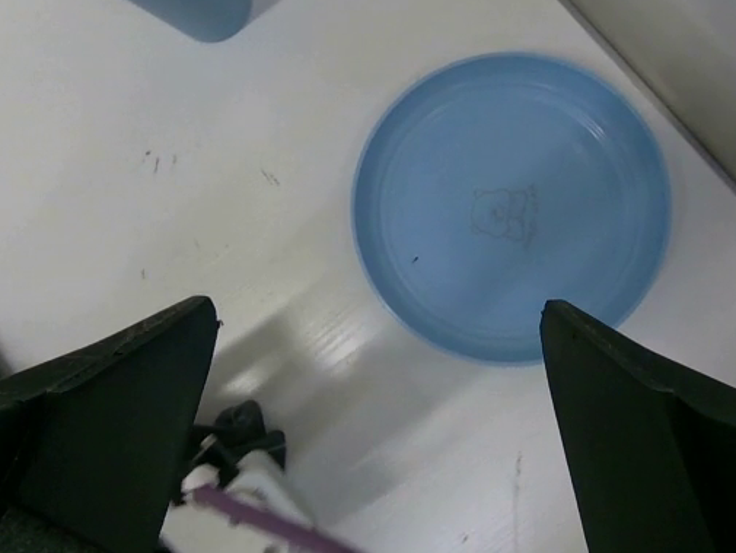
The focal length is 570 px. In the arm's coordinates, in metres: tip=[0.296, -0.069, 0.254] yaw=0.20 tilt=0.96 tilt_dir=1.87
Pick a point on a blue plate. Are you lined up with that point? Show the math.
Blue plate: at (512, 191)
Going straight down, the gripper lands at: (446, 297)
Offset right in the picture ≈ 0.045 m
Offset up in the picture ≈ 0.070 m
Picture right, in the arm's axes = (cos(yaw), sin(yaw)) = (cos(0.20), sin(0.20)) = (0.980, 0.199)
Picture up, in the arm's axes = (-sin(yaw), cos(yaw)) = (-0.199, 0.980)
Move = offset right × picture right + offset up × picture up = 0.045 × (0.980, 0.199) + 0.070 × (-0.199, 0.980) = (0.030, 0.078) m
Target = tip + move = (0.296, -0.069) + (0.030, 0.078) = (0.326, 0.009) m
Distance to move = √(0.030² + 0.078²) = 0.084 m
Lined up (within 0.02 m)? 0.084 ≥ 0.02, so no
